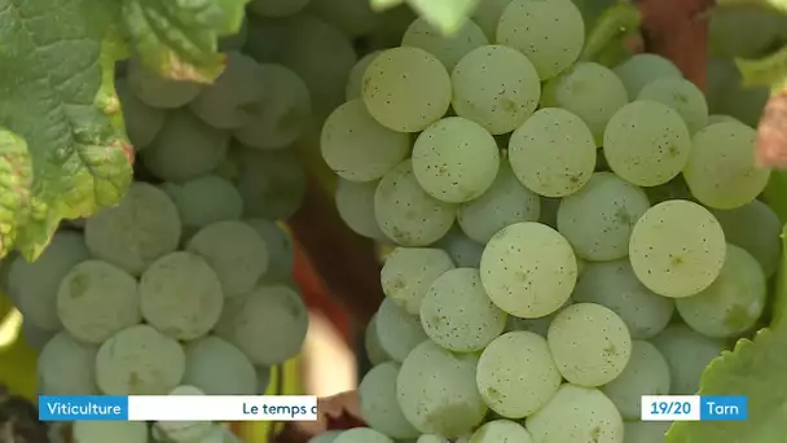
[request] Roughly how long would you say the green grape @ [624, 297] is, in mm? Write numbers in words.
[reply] Fifteen millimetres
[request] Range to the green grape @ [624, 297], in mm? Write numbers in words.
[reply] Two hundred thirty-four millimetres
